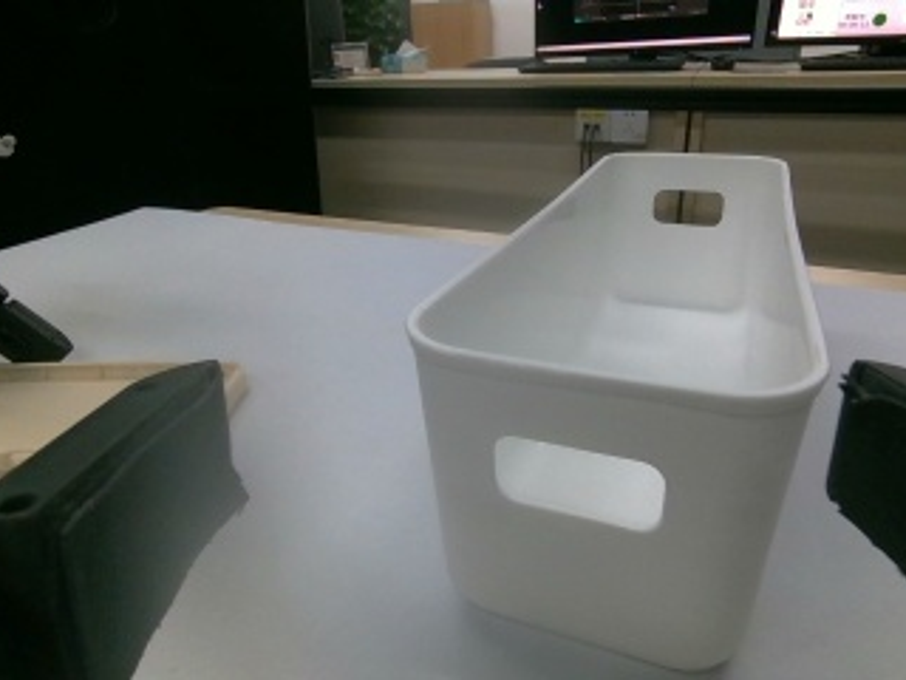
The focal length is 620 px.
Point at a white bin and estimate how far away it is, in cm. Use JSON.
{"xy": [624, 383], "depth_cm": 12.8}
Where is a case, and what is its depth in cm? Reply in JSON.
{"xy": [1, 409], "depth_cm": 31.3}
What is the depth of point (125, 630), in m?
0.067
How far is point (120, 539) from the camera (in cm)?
6.4
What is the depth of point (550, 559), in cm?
16.4
